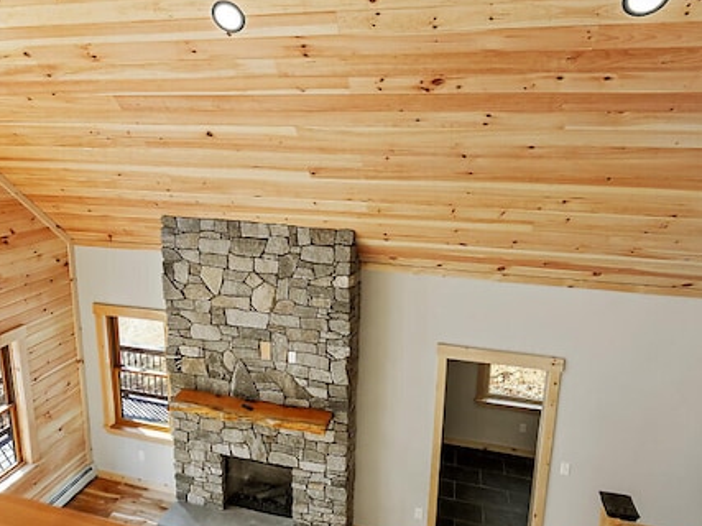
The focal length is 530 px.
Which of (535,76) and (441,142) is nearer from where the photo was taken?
(535,76)

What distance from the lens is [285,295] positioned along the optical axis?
4730 mm

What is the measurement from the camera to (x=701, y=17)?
2.12 meters

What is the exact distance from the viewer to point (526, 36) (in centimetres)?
231

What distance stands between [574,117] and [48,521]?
282 cm

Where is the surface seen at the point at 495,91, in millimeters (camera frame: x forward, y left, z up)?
(2649, -730, 871)

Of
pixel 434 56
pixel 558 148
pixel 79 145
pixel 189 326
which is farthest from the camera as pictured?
pixel 189 326

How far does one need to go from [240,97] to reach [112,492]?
4.98 m

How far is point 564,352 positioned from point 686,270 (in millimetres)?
1155

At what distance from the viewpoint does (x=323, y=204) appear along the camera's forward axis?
4061 millimetres

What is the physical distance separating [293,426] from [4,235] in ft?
10.2

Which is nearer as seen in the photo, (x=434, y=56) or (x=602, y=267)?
(x=434, y=56)

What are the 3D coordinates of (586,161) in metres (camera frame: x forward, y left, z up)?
(3.09, -1.37, 0.59)

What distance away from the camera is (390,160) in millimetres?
3329

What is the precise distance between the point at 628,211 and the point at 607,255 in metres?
0.65

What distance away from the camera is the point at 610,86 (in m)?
2.52

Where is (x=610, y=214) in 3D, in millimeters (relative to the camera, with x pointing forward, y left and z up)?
(3581, -1744, 332)

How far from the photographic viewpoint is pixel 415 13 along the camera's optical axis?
227cm

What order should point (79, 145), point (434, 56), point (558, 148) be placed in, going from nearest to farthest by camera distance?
point (434, 56), point (558, 148), point (79, 145)

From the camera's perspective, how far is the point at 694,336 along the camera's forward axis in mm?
4395

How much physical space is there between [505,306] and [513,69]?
2.59 metres

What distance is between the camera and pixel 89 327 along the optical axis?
228 inches
